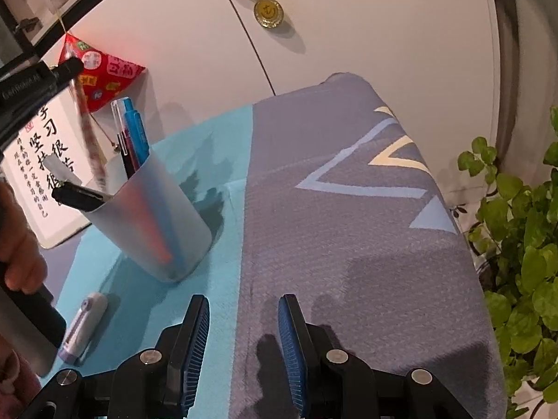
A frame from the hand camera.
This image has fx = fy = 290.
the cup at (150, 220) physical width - 2.5 in
